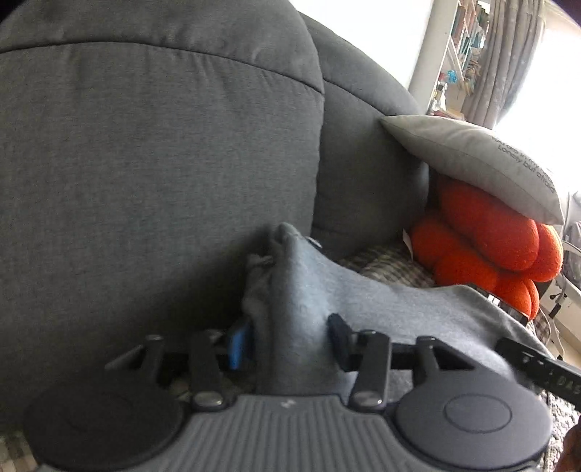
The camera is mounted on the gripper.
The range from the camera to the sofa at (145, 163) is 14.6 cm.
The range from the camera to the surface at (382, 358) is 7.9 cm.
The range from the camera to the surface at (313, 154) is 28.9 cm.
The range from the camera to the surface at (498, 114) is 133.7 cm.
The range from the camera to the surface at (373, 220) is 47.4 cm.
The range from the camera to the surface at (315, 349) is 11.7 cm.
